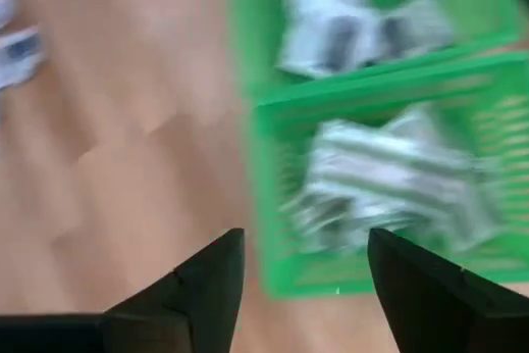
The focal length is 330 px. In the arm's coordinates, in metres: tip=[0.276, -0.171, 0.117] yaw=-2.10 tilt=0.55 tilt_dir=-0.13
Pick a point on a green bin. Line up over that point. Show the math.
Green bin: at (485, 91)
Going straight down, the gripper lands at: (333, 235)
Offset right in the image ~ 0.091 m
Offset up in the image ~ 0.084 m
Image right, in the arm's axes = (cos(yaw), sin(yaw)) = (cos(-2.10), sin(-2.10)) = (-0.505, -0.863)
Image up, in the arm's axes = (-sin(yaw), cos(yaw)) = (0.863, -0.505)
Move = offset right * image right + offset up * image up = 0.091 * (-0.505, -0.863) + 0.084 * (0.863, -0.505) = (0.027, -0.121) m
Goal = tip + move = (0.276, -0.171) + (0.027, -0.121) = (0.303, -0.292) m
Distance to move = sqrt(0.027**2 + (-0.121)**2) = 0.124 m
Lined up before moving (within 0.02 m)? 0.124 >= 0.02, so no
